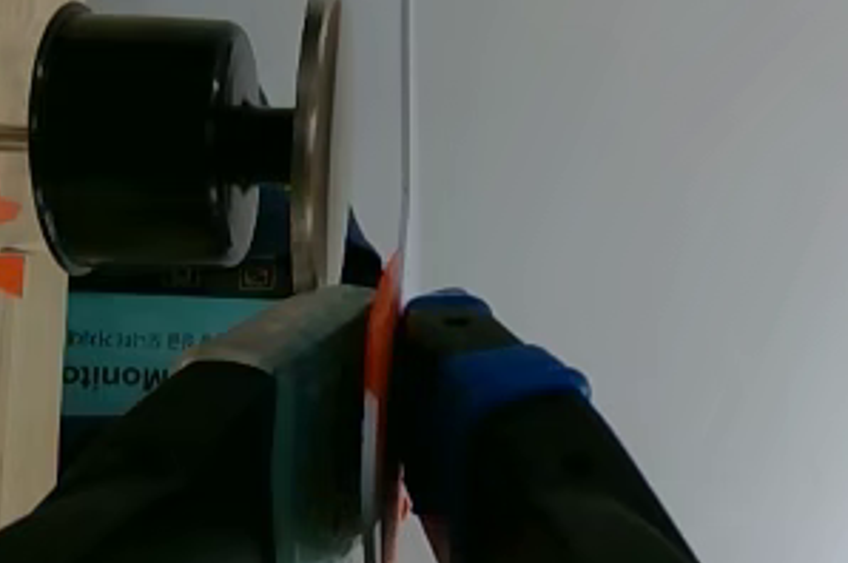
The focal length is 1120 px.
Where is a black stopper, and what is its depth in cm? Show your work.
Location: (152, 137)
Edges: (29, 137), (291, 137)
Apparent span = 291 − 29 = 262 px
True span ≈ 3.5 cm
Depth = focal length × true span ÷ apparent span = 1120 × 3.5 ÷ 262 = 15.0 cm
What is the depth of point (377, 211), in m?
1.104
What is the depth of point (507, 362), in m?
0.107
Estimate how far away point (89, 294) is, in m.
0.589
